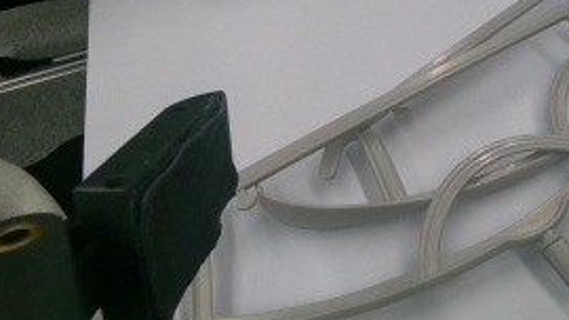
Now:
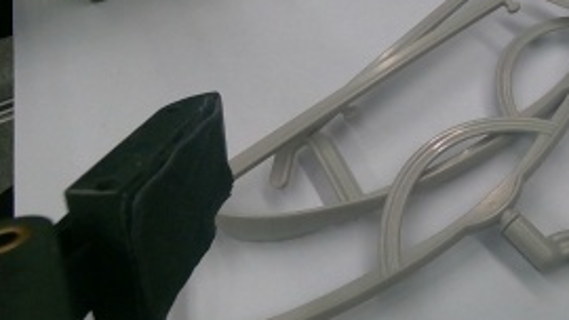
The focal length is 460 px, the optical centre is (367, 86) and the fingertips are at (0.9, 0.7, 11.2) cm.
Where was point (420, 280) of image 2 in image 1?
[456, 287]
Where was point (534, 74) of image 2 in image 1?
out of view
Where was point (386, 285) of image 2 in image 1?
[423, 288]
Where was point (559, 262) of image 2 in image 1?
out of view
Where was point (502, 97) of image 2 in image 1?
[555, 114]
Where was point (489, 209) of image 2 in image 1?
[532, 226]
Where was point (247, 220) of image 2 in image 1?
[294, 207]
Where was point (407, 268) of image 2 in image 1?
[445, 274]
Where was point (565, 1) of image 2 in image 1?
out of view
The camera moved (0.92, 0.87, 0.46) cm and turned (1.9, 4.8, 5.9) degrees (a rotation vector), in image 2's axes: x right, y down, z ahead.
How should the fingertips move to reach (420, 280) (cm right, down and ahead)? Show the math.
Match in image 1: (456, 287)
Lens distortion: small
Corrected for the turn = (456, 287) rotated by (-1.9, -4.8, -5.9) degrees = (439, 294)
Disparity in x = 439 - 420 = 19 px
Pixels from centre = 439 - 367 = 72 px
Depth = (focal length · move right - pixels from centre · move ahead) / disparity = (460 · 0.92 - 72 · 0.46) / 19 = (423.2 - 33.12) / 19 = 390.08 / 19 = 20.5 cm
Right of the camera = (x - centre x) · depth / focal length = (420 - 367) · 20.5 / 460 = 2.4 cm
Down from the camera = (y - centre y) · depth / focal length = (280 - 86) · 20.5 / 460 = 8.6 cm
Offset = (right, down, depth) - fingertips = (2.4, 8.6, 20.5) - (0.9, 0.7, 11.2) = (1.5, 7.9, 9.3) cm
Is that point where the fingertips would close? no
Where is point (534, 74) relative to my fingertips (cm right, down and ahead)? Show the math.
Match in image 1: out of view, so can't triangulate
Depth ≈ 29.7 cm
Right of the camera = (x - centre x) · depth / focal length = (534 - 367) · 29.7 / 460 = 10.8 cm
Down from the camera = (y - centre y) · depth / focal length = (74 - 86) · 29.7 / 460 = -0.8 cm
Offset = (right, down, depth) - fingertips = (10.8, -0.8, 29.7) - (0.9, 0.7, 11.2) = (9.9, -1.5, 18.5) cm
Is that point where the fingertips would close? no
